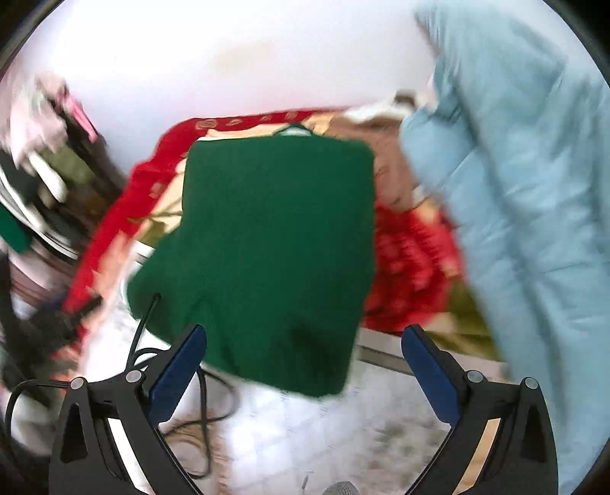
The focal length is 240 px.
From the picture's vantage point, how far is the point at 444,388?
67 millimetres
